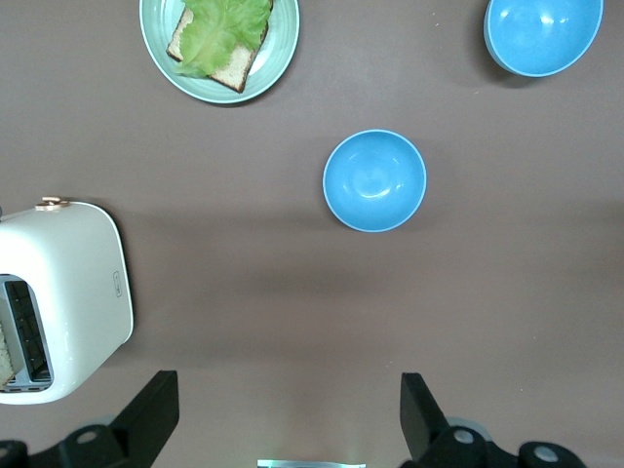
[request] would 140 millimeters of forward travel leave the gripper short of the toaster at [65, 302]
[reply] yep
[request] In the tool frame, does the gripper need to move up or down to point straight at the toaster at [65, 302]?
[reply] down
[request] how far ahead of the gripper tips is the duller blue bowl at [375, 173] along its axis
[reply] around 14.7 inches
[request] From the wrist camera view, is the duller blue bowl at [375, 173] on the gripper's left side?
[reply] nope
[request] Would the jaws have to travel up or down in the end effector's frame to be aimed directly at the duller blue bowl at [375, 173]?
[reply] up
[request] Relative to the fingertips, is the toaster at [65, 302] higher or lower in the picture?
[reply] higher
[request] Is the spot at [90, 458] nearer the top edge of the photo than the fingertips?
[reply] nope
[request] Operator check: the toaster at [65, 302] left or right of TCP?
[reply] left
